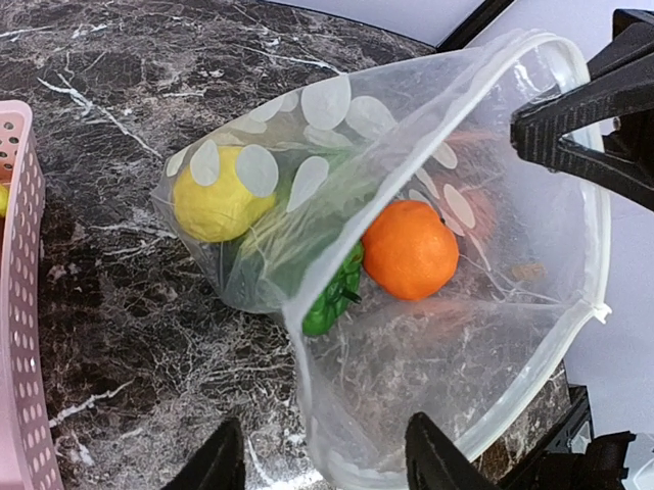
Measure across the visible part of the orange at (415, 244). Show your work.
True size ≈ 6.3 cm
Opposite edges: (378, 283), (440, 220)
Size in the image = √((440 − 378)² + (283 − 220)²) = 88 px
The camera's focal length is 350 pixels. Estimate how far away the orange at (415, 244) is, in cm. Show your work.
Depth = focal length × true size ÷ size in the image = 350 × 6.3 ÷ 88 = 25.1 cm
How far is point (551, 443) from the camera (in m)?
0.369
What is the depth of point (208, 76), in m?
0.332
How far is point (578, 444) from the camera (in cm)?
40.4
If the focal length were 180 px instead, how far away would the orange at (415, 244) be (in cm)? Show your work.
Depth = focal length × true size ÷ size in the image = 180 × 6.3 ÷ 88 = 12.9 cm
